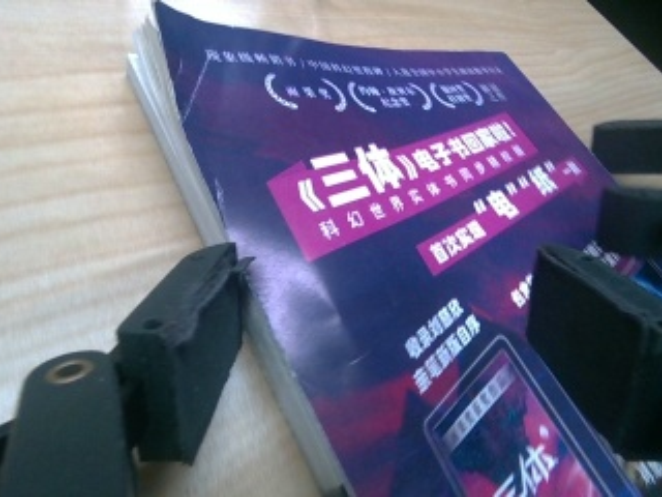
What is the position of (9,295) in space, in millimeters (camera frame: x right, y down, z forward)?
(-65, 9, 92)

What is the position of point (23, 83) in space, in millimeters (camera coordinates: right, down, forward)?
(-81, -44, 120)

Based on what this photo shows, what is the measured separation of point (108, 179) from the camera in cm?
11.4

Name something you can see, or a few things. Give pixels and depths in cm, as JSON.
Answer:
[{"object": "cover", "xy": [387, 195], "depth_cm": 13.4}]

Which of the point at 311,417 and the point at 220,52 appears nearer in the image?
the point at 311,417

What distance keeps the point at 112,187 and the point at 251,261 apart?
4.8 cm

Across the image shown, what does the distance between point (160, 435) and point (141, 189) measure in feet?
0.239

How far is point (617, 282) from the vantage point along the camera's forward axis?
7.6 centimetres

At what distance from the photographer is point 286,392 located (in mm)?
97

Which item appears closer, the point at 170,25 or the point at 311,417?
the point at 311,417

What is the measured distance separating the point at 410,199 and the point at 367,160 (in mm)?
18

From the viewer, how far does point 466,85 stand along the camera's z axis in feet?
0.626

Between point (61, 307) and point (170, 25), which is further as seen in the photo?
point (170, 25)

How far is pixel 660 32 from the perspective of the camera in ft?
1.210

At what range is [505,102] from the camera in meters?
0.197

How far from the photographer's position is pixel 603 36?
33.5cm

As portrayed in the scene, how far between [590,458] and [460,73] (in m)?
0.155

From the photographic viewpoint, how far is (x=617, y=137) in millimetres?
205
